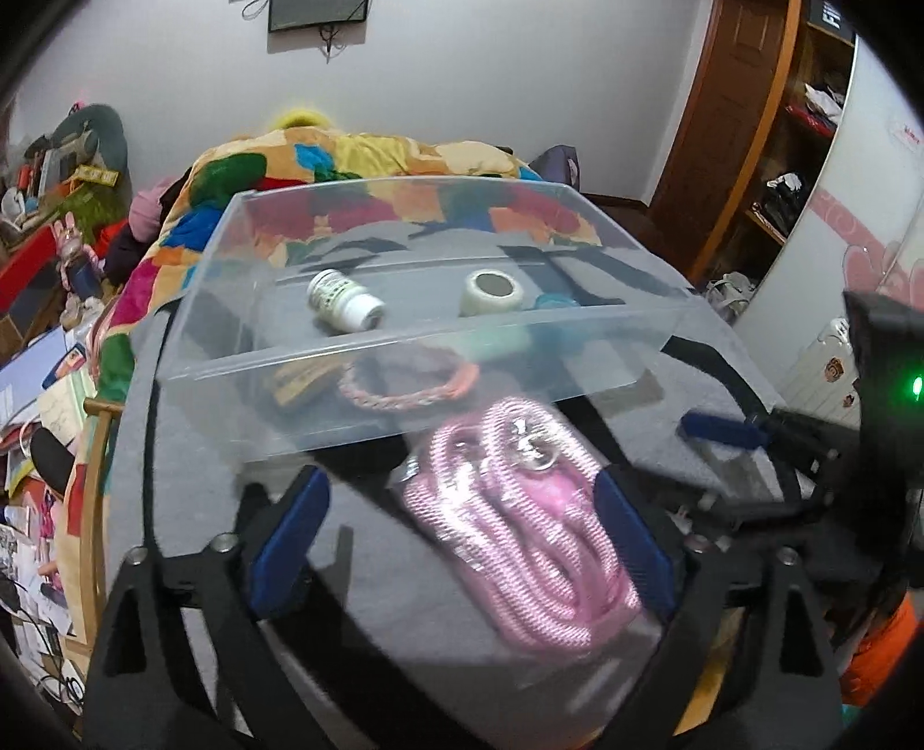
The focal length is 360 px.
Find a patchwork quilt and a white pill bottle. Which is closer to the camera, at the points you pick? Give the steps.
Patchwork quilt: pixel (370, 156), depth ≈ 67.7 cm
White pill bottle: pixel (344, 300), depth ≈ 18.9 cm
Depths: 18.9 < 67.7
Closer: white pill bottle
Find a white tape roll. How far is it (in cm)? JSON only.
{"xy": [491, 292], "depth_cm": 22.8}
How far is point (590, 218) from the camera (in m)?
0.237
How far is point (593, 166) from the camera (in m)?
1.796
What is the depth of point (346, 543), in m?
0.135
